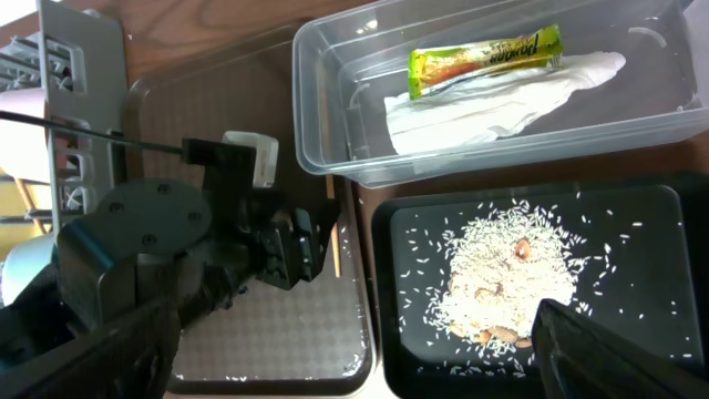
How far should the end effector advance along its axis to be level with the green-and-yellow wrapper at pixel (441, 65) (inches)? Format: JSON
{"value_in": 11.0}

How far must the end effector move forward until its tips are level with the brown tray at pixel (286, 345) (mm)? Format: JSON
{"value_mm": 224}

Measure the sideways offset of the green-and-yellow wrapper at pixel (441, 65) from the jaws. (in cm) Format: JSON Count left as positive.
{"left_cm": -8.1}

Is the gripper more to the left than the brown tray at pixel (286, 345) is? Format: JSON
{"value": false}

